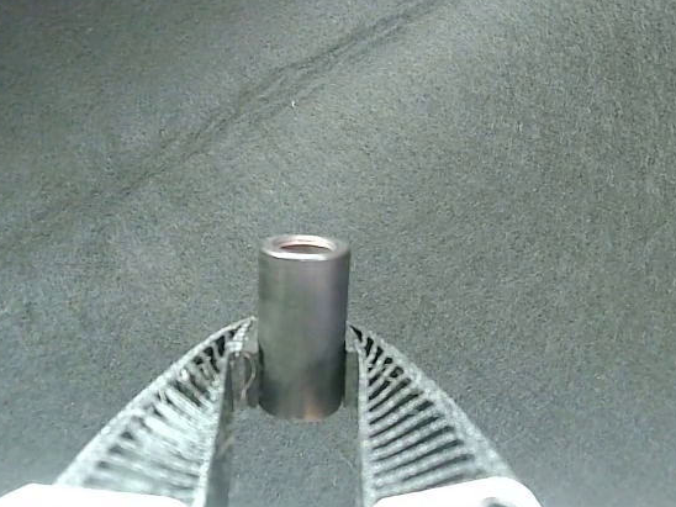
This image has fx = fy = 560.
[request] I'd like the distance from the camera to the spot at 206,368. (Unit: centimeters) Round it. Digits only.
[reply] 11
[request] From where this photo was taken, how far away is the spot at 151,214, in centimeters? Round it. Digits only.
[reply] 22
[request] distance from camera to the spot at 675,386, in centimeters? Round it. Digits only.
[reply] 21
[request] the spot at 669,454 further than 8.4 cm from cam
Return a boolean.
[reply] true
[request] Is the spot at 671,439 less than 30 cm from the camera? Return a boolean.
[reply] true
